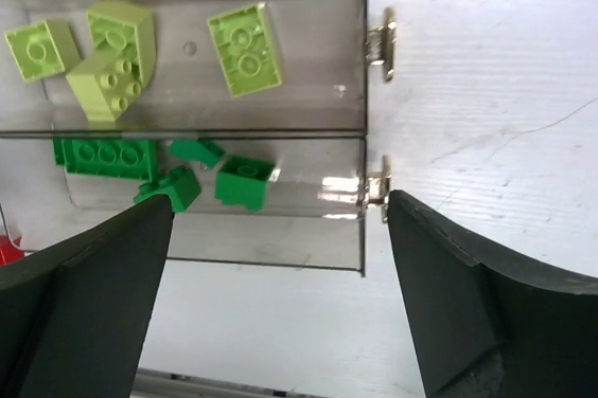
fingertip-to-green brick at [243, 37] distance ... 12.7 centimeters.
